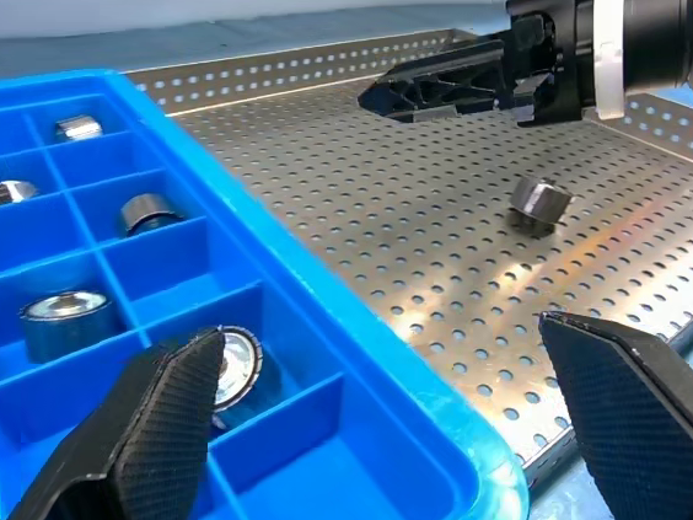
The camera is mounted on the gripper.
> depth from camera for the spot at pixel (x=37, y=220)
Use inches. Roughly is fine. Number only.
9
> I'm trying to tell which is farther from the camera, the spot at pixel (x=68, y=338) or the spot at pixel (x=493, y=188).
spot at pixel (x=493, y=188)
> How much distance separates the camera from the spot at pixel (x=653, y=263)? Use inches. Roughly is fine. Number only.
13
> Check which of the spot at pixel (x=452, y=164) and the spot at pixel (x=612, y=480) is farther from the camera.
spot at pixel (x=452, y=164)
> How far off is the spot at pixel (x=454, y=204) from whoever took this picture? Use inches. Roughly is fine. Number only.
15
> What distance is there between the spot at pixel (x=493, y=188) and the spot at pixel (x=68, y=338)? Use inches. Roughly is fine. Number only.
13
